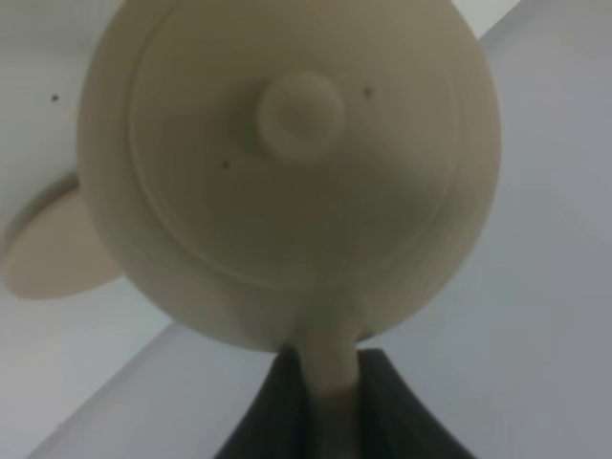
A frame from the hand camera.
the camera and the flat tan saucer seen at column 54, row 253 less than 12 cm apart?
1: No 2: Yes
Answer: 1
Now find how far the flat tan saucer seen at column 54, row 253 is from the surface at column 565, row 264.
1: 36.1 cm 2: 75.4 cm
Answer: 1
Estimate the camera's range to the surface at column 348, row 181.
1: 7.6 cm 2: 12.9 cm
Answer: 2
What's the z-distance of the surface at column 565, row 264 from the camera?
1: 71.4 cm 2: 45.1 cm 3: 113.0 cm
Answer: 2
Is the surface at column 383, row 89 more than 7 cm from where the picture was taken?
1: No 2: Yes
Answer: 2
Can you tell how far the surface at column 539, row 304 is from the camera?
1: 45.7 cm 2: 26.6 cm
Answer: 1
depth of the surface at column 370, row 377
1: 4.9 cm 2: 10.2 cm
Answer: 2
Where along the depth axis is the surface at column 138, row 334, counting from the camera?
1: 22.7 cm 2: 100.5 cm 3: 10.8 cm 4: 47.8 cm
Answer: 4
